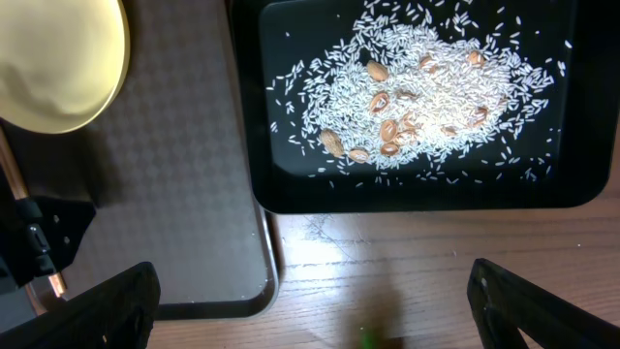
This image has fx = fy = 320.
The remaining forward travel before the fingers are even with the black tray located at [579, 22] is 193 millimetres.
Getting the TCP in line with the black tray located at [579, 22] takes 206 millimetres to the right and 76 millimetres up.
